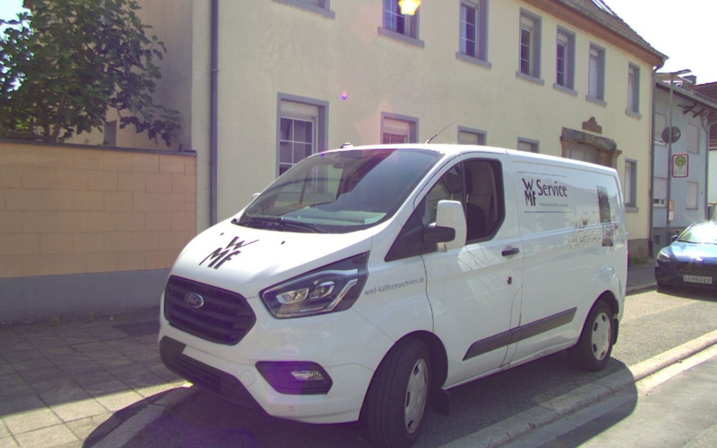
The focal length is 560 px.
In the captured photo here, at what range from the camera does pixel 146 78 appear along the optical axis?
7451 millimetres

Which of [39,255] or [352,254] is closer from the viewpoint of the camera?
[352,254]

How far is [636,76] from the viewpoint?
19.4 m

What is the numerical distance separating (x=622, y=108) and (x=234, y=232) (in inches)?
674

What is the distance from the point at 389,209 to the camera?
11.7 ft

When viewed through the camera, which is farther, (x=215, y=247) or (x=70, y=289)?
(x=70, y=289)

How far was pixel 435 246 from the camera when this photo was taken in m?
3.67

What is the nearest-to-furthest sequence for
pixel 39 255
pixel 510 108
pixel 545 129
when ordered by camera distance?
pixel 39 255 < pixel 510 108 < pixel 545 129

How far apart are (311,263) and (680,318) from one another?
719cm

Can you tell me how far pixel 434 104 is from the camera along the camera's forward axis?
11385 mm

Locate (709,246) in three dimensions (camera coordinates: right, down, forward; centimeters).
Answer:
(677, 41, 1174)

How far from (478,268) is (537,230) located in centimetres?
91

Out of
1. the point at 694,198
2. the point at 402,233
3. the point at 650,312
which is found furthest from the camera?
the point at 694,198

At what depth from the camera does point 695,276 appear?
11.6 metres

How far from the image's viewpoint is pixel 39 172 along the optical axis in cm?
618

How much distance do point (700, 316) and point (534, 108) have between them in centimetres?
678

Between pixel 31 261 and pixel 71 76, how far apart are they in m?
2.29

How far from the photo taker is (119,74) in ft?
22.4

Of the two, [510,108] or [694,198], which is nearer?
[510,108]

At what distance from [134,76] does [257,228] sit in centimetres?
451

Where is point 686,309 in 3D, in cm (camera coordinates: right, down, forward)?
(510, 128, 945)

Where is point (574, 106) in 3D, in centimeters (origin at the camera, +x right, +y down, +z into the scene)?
(576, -306, 1579)

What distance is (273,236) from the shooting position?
142 inches
